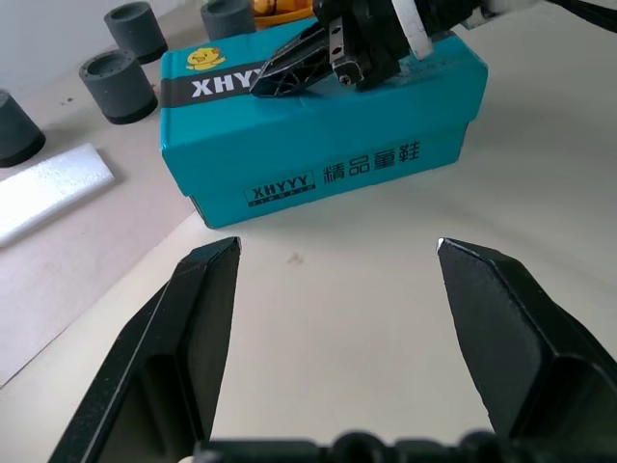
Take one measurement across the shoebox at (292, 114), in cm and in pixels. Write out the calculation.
Physical size ≈ 22.6 cm
Opposite edges: (161, 147), (486, 68)
Size in the image = sqrt((486 - 161)^2 + (147 - 68)^2) = 334 px
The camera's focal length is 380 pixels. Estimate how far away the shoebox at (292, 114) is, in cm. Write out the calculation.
Distance = focal length * physical size / size in the image = 380 * 22.6 / 334 = 25.7 cm
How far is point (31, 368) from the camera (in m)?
0.260
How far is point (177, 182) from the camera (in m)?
0.269
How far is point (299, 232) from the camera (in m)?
0.303
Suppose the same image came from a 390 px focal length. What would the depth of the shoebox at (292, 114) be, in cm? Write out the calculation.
Distance = focal length * physical size / size in the image = 390 * 22.6 / 334 = 26.4 cm
